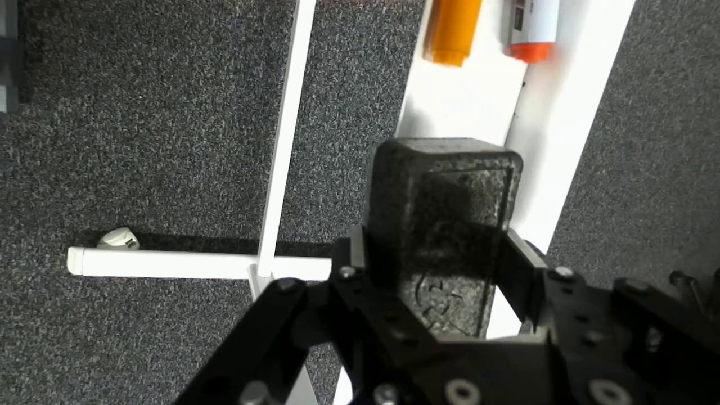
Tell me if the black block at (x=449, y=208) is nearer to the camera than 19cm. (Y/N) Y
Tell me: the surface at (x=486, y=150) or the tray at (x=467, y=98), which is nearer the camera? the surface at (x=486, y=150)
At what distance from the camera does the orange marker at (x=453, y=27) appear? 17.1cm
